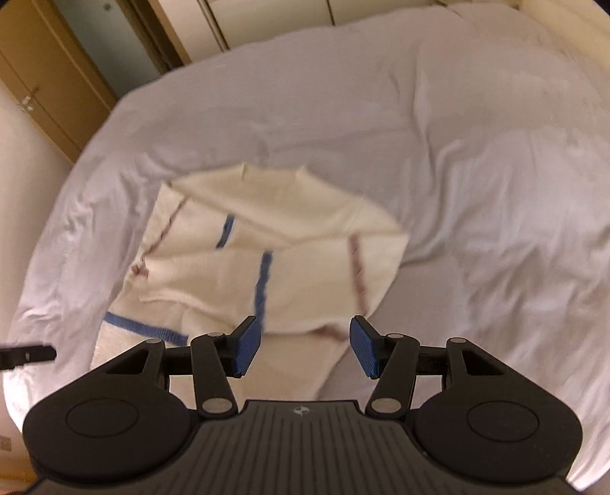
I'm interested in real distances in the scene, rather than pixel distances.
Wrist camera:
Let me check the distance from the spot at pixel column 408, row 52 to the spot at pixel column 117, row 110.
47.0 in
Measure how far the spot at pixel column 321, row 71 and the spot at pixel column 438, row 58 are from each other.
12.1 in
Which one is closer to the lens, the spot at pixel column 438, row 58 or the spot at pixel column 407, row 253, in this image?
the spot at pixel column 407, row 253
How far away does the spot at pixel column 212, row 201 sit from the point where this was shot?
20.0 in
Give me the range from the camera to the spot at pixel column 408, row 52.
20.4 in
